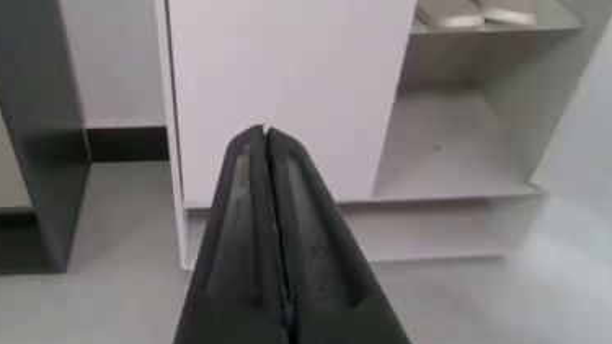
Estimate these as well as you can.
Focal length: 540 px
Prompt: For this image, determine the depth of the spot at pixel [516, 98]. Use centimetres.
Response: Roughly 77.8 cm from the viewpoint.

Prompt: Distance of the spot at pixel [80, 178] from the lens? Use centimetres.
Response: I'd say 81.5 cm.

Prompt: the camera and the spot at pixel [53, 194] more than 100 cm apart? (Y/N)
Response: N

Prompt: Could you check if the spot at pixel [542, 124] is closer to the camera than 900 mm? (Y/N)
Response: Y

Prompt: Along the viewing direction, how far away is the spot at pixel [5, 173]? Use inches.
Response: Maybe 22.7 in.

